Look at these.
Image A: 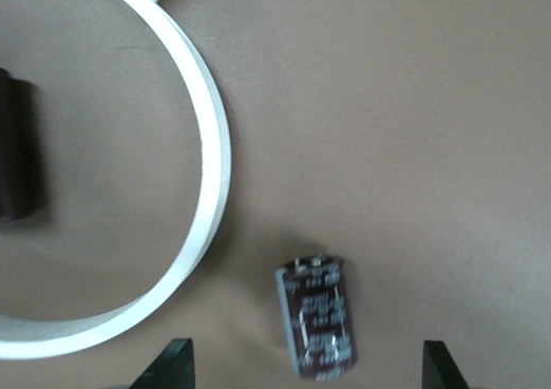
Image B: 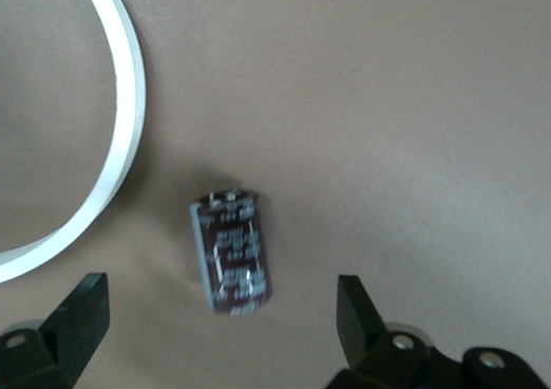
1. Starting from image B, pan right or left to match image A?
left
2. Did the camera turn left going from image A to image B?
no
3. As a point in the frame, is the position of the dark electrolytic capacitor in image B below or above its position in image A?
above
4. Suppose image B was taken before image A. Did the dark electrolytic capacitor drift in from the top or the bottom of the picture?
the top
